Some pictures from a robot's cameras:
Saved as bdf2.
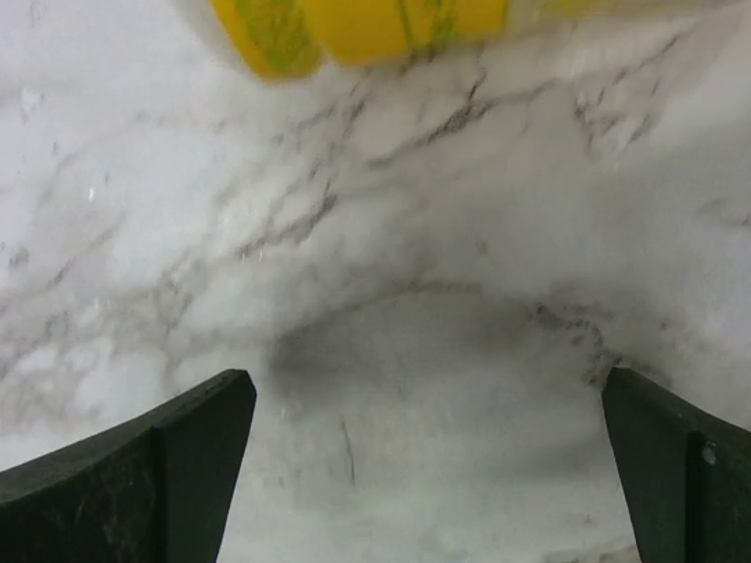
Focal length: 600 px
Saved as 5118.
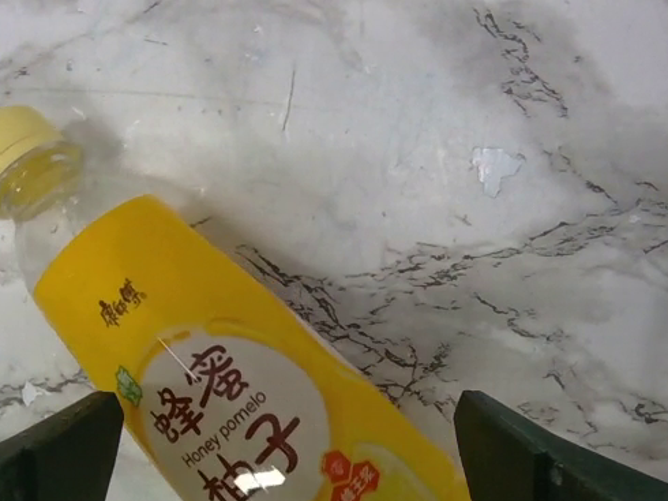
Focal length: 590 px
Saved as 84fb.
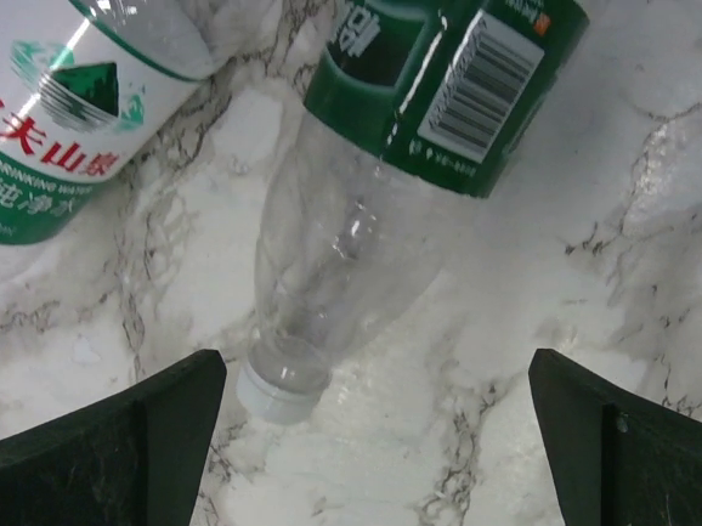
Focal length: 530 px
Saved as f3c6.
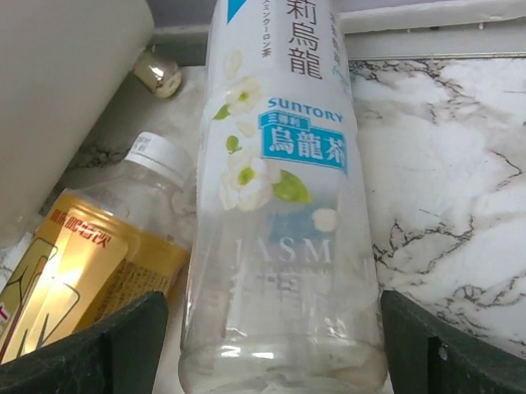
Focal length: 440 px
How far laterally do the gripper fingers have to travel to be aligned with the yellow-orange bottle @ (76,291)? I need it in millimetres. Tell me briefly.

My estimate is 84 mm to the left.

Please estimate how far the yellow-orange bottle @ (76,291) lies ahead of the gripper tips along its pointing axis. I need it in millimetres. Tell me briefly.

About 22 mm, forward only.

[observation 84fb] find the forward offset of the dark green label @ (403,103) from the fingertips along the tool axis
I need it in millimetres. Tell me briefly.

Around 39 mm forward.

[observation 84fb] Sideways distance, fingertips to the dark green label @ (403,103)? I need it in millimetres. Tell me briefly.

For the dark green label @ (403,103): 9 mm to the right.

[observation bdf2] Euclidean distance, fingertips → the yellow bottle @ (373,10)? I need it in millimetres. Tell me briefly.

Approximately 89 mm.

